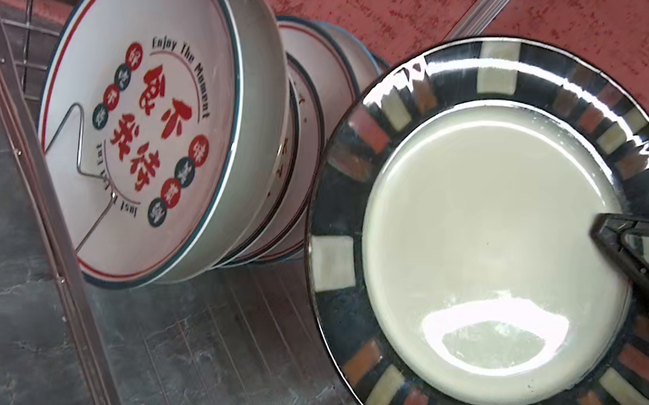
measured depth of point (x=284, y=193) (mm) = 285
point (x=404, y=378) ↔ point (x=175, y=192) distance (mm) = 172
point (x=272, y=99) / point (x=452, y=102) distance (mm) = 101
point (x=208, y=201) depth (from camera) (mm) = 216
point (x=373, y=121) distance from lens (mm) = 222
point (x=452, y=102) observed depth (mm) = 235
